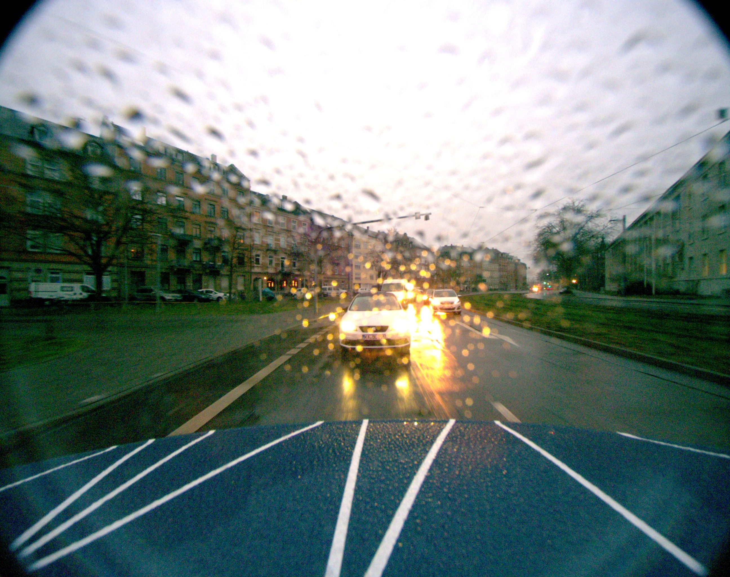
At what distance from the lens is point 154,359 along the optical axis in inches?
241

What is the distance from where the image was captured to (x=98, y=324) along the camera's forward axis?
11.5 metres

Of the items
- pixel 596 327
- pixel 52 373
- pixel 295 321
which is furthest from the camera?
pixel 295 321

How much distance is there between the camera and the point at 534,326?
9.54m

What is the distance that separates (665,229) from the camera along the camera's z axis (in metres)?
32.6

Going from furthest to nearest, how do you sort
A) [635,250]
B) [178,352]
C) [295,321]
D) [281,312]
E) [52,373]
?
[635,250], [281,312], [295,321], [178,352], [52,373]

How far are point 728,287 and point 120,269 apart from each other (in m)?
57.0

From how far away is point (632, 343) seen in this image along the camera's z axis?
6.50 metres

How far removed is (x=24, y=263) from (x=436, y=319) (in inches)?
1500

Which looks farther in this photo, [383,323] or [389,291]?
[389,291]

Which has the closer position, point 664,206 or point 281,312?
point 281,312

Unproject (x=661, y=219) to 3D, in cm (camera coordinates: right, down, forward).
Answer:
(4018, -982, 3495)

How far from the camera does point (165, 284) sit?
33447 millimetres

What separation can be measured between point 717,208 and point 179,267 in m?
54.8

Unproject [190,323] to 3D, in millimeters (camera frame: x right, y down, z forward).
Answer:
(-8048, 1471, 11719)

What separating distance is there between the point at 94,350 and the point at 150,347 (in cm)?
129

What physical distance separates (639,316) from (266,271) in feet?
147

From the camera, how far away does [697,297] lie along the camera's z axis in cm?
2091

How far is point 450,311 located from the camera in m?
14.6

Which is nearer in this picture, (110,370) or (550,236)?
(110,370)

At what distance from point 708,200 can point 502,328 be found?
29.1 m

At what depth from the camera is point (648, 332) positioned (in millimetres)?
8184

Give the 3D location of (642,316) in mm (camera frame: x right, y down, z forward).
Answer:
(13118, 1194, 12178)
